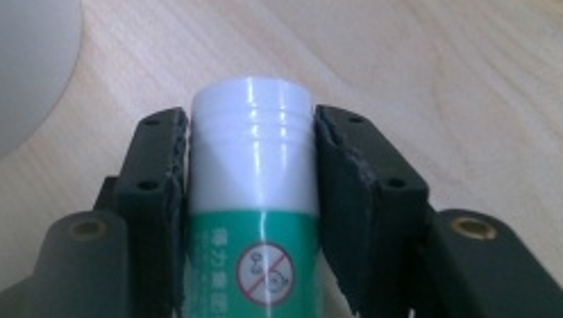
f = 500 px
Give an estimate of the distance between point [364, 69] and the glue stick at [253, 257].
About 6.6 cm
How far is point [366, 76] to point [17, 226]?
About 9.1 cm
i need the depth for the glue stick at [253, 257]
About 7.9 cm
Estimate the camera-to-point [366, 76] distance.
About 12.6 cm
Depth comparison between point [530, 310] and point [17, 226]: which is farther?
Point [17, 226]
